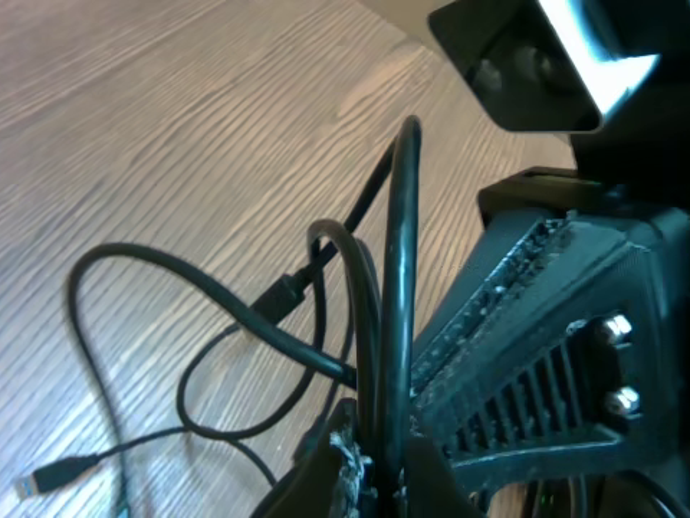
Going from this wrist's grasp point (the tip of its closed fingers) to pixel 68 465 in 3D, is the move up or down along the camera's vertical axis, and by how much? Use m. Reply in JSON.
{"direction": "down", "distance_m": 0.104}

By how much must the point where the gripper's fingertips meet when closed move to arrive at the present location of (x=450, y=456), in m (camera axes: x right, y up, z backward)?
(0.015, -0.010, -0.007)

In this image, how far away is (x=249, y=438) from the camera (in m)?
0.372

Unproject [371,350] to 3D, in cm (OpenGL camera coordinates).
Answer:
(0.5, -1.7, -8.7)

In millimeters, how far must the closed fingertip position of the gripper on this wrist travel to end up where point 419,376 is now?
17

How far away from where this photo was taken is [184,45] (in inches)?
21.91

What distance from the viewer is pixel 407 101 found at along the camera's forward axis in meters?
0.641

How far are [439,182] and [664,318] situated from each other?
0.503 meters

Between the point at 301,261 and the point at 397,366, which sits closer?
the point at 397,366

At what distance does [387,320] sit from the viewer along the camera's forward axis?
0.084 meters

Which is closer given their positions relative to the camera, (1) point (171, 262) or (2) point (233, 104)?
(1) point (171, 262)

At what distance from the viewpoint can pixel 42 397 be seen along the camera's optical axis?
0.345m

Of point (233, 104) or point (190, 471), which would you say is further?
point (233, 104)

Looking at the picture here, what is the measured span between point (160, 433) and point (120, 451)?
0.027 metres

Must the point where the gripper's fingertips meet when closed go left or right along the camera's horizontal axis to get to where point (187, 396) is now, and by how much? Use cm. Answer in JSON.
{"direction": "left", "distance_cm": 12.9}

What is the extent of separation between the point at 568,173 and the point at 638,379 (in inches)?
2.65

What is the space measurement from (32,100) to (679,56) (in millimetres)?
525

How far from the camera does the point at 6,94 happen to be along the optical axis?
45.4 centimetres

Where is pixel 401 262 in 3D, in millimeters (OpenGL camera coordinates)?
(11, -1, -89)

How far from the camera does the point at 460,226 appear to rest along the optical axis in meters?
0.557

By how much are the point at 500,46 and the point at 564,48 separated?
0.73 inches

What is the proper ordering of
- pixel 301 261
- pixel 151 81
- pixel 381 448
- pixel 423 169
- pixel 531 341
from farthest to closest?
pixel 423 169
pixel 151 81
pixel 301 261
pixel 531 341
pixel 381 448

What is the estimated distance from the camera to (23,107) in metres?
0.452

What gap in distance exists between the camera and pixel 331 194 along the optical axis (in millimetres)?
517

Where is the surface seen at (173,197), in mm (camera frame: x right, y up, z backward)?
(-160, 57, -455)

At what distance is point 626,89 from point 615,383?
6.5 centimetres

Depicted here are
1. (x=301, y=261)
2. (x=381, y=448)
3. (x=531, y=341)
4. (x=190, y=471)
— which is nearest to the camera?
(x=381, y=448)
